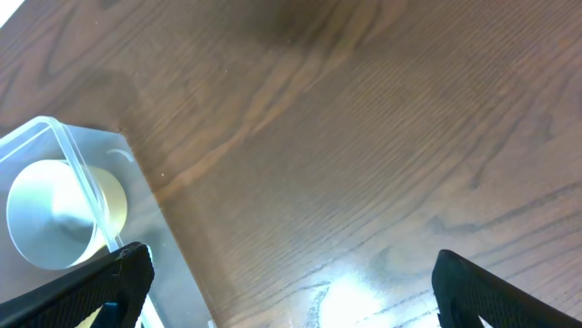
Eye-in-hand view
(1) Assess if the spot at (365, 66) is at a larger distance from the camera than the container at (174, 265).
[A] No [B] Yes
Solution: [A]
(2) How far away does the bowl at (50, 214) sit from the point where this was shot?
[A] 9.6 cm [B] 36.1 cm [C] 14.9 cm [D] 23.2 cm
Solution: [B]
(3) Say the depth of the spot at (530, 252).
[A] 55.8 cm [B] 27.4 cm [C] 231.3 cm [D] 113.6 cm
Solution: [B]
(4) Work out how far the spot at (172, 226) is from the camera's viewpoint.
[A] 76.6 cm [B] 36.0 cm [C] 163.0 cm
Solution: [B]
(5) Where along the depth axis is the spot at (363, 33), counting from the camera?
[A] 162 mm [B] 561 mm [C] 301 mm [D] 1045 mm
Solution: [C]
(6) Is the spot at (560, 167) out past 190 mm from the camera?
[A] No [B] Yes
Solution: [B]
